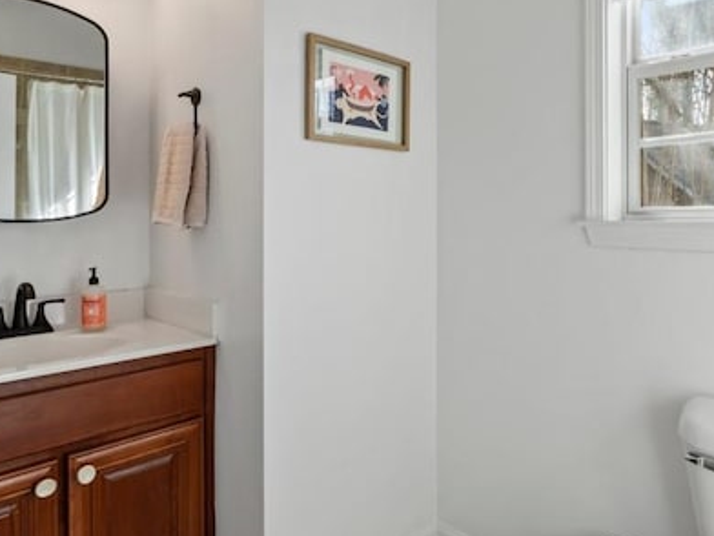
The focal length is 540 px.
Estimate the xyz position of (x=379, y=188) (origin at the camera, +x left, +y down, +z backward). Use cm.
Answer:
(-8, -27, -180)

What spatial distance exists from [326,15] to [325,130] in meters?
0.35

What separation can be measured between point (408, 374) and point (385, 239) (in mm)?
497

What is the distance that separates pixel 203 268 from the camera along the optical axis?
1810 millimetres

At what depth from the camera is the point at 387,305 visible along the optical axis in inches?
73.2

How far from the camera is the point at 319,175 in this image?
164cm

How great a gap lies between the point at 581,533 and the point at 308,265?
3.80 ft

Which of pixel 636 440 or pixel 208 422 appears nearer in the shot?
pixel 636 440

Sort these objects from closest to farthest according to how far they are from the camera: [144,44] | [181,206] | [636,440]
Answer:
1. [636,440]
2. [181,206]
3. [144,44]

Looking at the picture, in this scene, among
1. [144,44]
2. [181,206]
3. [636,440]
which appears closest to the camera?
[636,440]

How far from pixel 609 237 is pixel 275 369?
3.33ft

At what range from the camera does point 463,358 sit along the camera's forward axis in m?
1.94

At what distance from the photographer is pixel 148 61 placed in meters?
2.08

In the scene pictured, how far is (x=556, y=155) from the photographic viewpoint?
1.59m

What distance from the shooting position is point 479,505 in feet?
6.28

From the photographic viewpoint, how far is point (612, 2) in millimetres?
1437

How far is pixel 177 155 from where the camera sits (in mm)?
1764

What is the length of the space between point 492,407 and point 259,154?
3.71 ft

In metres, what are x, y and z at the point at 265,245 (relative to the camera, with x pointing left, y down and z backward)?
(0.24, -0.07, -1.53)

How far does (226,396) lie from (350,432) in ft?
1.30

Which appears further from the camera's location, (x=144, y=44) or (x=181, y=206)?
(x=144, y=44)

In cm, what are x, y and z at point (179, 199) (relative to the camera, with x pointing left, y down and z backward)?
(53, -21, -175)
